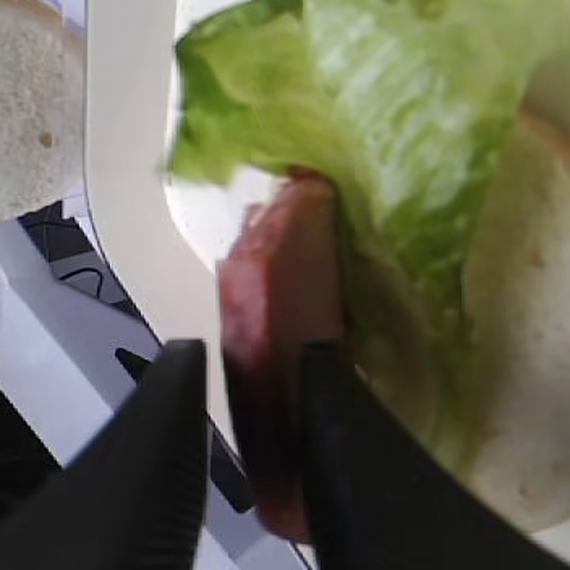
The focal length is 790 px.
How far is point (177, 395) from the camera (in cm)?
9.7
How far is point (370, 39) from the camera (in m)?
0.11
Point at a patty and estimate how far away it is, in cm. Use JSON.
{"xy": [276, 290], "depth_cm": 11.0}
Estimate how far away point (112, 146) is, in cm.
25.1
